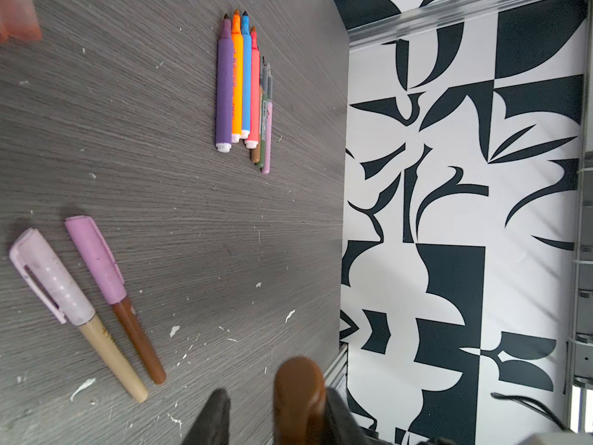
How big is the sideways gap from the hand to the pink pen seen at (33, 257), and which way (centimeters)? 12.4 left
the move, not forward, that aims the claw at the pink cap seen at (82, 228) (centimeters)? 11.1 left, 1.7 up
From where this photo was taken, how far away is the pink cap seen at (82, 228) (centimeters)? 17.1
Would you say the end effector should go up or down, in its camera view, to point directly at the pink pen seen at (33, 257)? up
